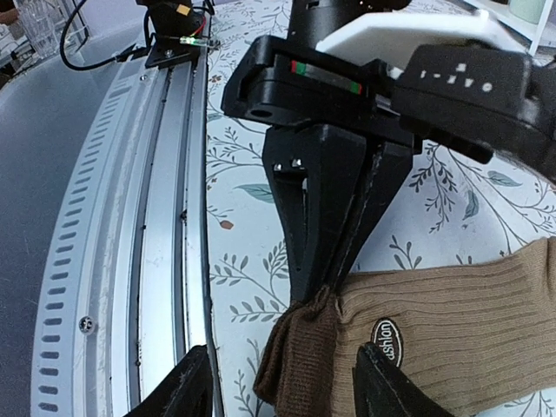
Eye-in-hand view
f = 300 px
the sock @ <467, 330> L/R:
right
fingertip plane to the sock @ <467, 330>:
0.7 in
